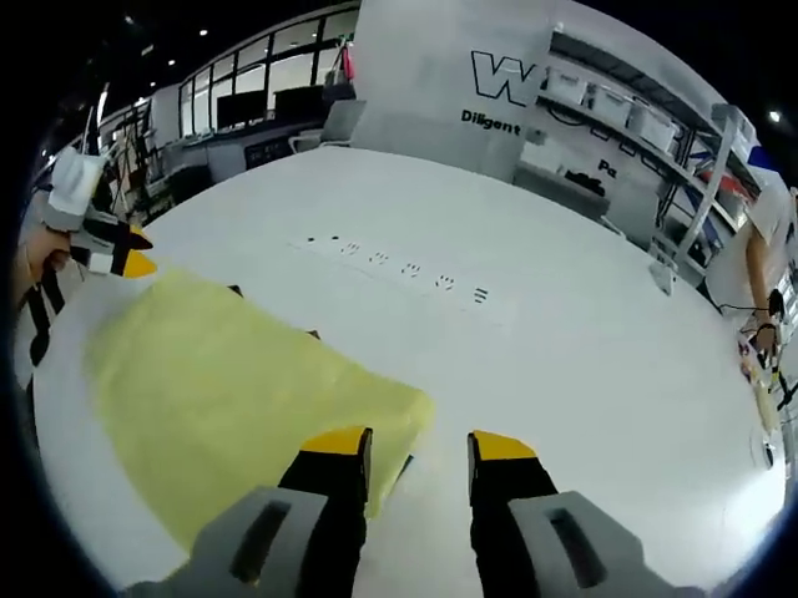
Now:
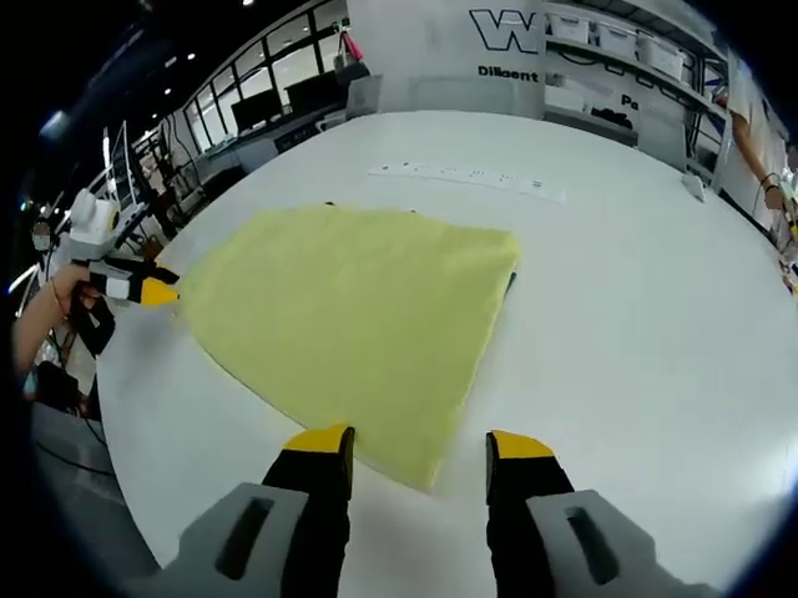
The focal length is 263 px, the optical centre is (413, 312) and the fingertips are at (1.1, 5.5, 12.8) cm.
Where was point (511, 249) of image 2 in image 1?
[418, 417]
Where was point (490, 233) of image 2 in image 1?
[396, 389]
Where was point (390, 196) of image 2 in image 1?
[303, 287]
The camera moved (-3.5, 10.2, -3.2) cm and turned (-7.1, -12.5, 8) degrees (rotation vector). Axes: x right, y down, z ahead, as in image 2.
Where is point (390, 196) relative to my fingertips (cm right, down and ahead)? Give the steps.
Match in image 1: (303, 287)
Lens distortion: too large to triangulate
Depth ≈ 30.2 cm
Right of the camera ≈ -2.9 cm
Down from the camera ≈ -14.4 cm
Offset = (right, down, depth) - fingertips = (-2.9, -14.4, 30.2) - (1.1, 5.5, 12.8) = (-4.0, -19.9, 17.4) cm
Would closing now pinch that exact spot? no
